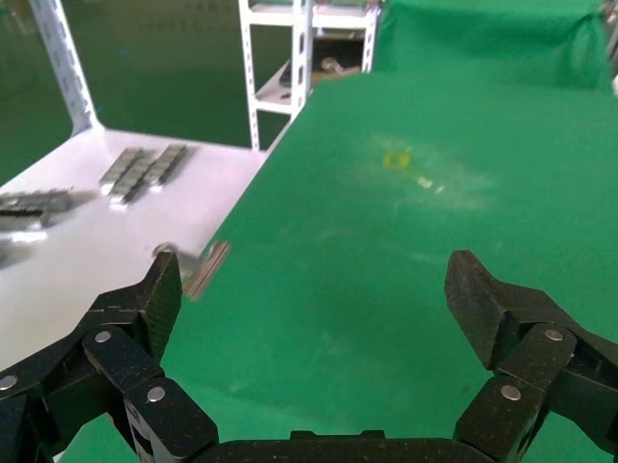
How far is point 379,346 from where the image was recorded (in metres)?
0.348

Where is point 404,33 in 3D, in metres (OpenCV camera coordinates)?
(0.293, -0.616, 1.326)

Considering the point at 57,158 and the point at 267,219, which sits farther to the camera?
the point at 57,158

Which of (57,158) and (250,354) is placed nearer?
(250,354)

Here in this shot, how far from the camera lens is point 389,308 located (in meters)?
0.378

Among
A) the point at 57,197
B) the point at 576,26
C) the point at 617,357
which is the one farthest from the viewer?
the point at 576,26

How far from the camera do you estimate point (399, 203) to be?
0.490 metres

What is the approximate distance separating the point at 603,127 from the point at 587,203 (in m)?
0.199

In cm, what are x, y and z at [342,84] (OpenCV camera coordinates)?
(5.5, -25.1, 72.4)

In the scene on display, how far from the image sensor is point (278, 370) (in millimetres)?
325

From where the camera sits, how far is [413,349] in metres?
0.347

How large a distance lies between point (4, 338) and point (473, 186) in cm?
58.0

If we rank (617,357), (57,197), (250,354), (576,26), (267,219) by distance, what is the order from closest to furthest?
(617,357)
(250,354)
(267,219)
(57,197)
(576,26)

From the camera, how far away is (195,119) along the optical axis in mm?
2440

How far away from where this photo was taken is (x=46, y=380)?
91 mm

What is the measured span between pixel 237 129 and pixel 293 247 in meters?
2.054

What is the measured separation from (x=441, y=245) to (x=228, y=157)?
46.7 centimetres

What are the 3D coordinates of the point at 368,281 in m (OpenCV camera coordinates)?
(0.055, 0.047, 0.400)

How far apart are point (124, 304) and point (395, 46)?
1.406 meters

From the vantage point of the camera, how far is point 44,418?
9.1cm

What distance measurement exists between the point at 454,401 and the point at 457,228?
0.202m

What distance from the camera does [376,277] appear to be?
1.327ft
